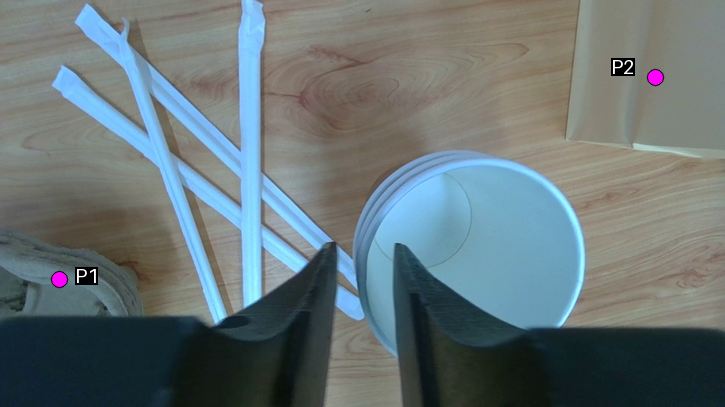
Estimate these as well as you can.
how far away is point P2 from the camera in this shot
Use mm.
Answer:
183 mm
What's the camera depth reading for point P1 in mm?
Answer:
181 mm
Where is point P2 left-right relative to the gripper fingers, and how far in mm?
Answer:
145 mm to the right
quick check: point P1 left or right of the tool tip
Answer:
Left
